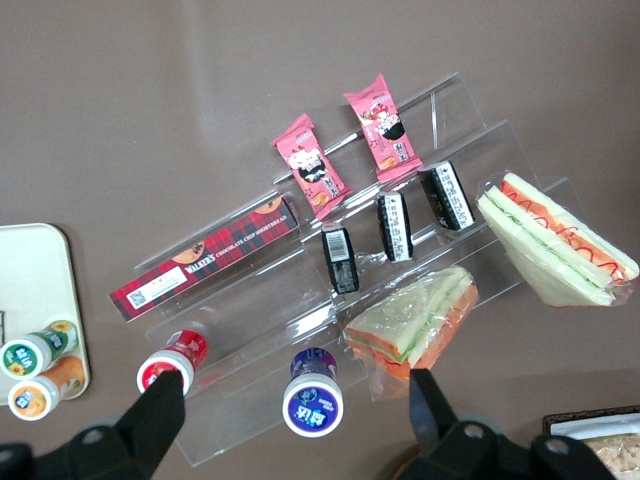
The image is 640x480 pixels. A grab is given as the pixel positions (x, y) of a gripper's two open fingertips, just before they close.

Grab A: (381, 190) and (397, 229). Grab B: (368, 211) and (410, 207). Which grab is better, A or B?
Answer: B

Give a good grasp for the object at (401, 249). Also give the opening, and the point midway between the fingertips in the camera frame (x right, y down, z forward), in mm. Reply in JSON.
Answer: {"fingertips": [[370, 228], [413, 220]], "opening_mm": 51, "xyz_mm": [77, -18, 441]}

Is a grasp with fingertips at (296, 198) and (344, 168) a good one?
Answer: No

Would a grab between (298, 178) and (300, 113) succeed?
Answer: No

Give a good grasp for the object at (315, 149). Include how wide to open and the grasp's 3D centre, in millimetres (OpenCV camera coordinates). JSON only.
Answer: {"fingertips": [[277, 161], [341, 166]], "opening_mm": 84, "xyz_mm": [-20, -100, 508]}

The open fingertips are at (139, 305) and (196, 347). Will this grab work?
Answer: No

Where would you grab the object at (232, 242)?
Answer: [[196, 234], [223, 278]]

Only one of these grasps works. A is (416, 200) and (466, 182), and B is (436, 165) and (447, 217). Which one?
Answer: A

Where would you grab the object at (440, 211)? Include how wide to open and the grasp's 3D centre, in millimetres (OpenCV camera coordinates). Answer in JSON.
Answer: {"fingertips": [[421, 205], [467, 190]], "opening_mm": 55, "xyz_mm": [136, -49, 438]}

